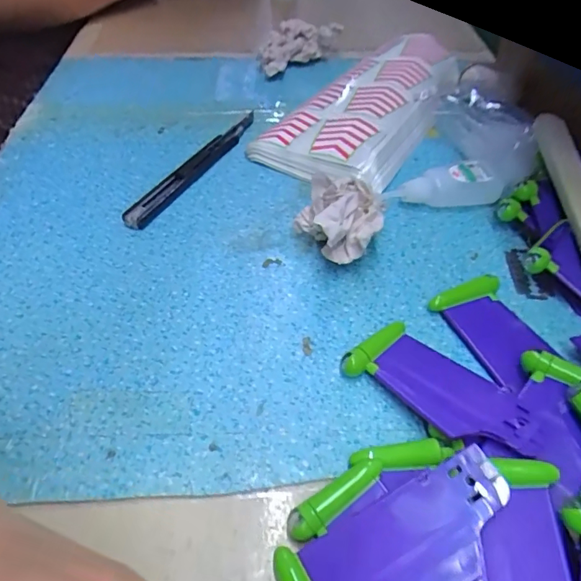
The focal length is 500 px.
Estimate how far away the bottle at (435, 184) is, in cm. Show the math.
Edges: (382, 194), (504, 186)
Actual span ≈ 8.3 cm
Span in pixels = sqrt((504 - 382)^2 + (194 - 186)^2) = 122 px
Depth = focal length * actual span / span in pixels = 500 * 8.3 / 122 = 34.0 cm
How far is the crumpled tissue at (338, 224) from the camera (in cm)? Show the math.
Edges: (362, 181), (327, 260)
Actual span ≈ 5.1 cm
Span in pixels = sqrt((362 - 327)^2 + (260 - 181)^2) = 86 px
Depth = focal length * actual span / span in pixels = 500 * 5.1 / 86 = 29.7 cm
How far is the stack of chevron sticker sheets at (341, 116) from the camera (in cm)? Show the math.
Edges: (262, 165), (434, 36)
Actual span ≈ 18.2 cm
Span in pixels = sqrt((434 - 262)^2 + (165 - 36)^2) = 215 px
Depth = focal length * actual span / span in pixels = 500 * 18.2 / 215 = 42.3 cm
